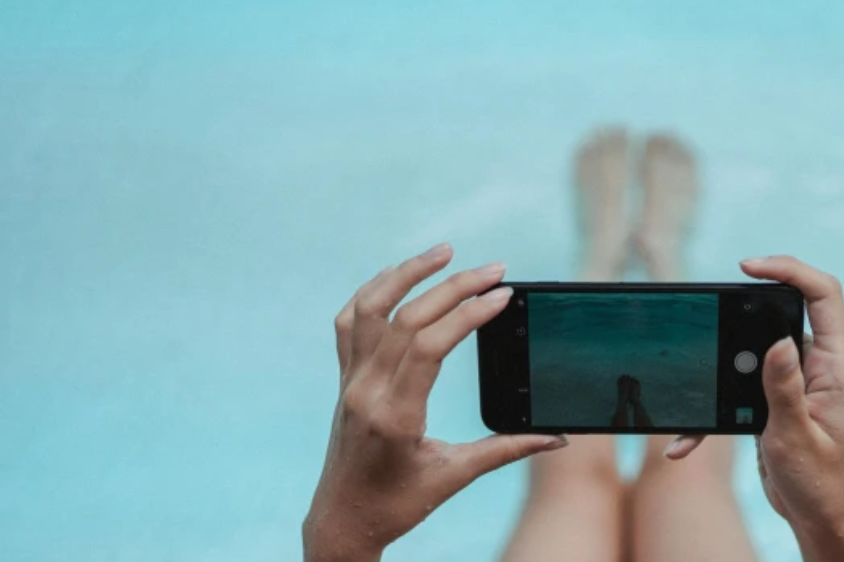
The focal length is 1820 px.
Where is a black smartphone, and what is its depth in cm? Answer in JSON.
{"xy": [632, 356], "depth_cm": 82.2}
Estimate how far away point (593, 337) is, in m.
0.812
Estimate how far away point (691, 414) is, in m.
0.819
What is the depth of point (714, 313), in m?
0.806
